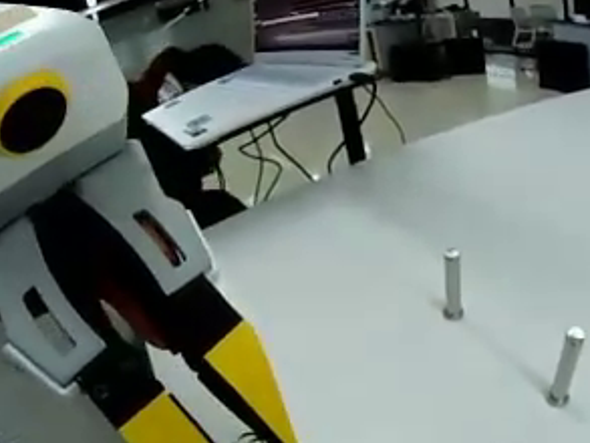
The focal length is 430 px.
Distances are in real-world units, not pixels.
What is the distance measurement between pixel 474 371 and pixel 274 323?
0.172 metres

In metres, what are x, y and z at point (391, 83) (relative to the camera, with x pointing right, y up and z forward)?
(1.141, 1.708, 4.920)

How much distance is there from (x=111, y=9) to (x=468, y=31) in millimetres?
4835

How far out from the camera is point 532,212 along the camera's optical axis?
420mm

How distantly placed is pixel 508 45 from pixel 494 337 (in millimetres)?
5522

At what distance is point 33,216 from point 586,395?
1.035ft

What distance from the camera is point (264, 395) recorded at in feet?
0.437

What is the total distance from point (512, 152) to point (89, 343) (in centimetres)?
61.8

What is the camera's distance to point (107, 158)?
0.150 meters

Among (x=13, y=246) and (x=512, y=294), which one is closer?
(x=13, y=246)

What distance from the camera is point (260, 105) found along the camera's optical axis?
0.496 meters

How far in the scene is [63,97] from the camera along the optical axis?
0.348 ft

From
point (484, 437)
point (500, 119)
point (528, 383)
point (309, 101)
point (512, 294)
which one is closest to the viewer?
point (484, 437)

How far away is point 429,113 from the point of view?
11.437ft

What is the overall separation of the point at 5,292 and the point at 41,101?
2.54 inches

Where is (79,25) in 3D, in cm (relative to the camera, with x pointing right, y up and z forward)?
(-5.9, 5.8, 10.1)

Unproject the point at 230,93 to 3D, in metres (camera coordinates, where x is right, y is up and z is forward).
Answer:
(-0.095, 0.193, 0.613)

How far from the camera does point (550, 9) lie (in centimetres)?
424.4

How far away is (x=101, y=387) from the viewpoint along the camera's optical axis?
0.117 meters

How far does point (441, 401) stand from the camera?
0.245 meters

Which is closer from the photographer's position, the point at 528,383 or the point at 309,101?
the point at 528,383

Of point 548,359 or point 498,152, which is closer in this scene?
point 548,359

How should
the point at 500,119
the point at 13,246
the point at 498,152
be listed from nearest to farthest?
the point at 13,246
the point at 498,152
the point at 500,119
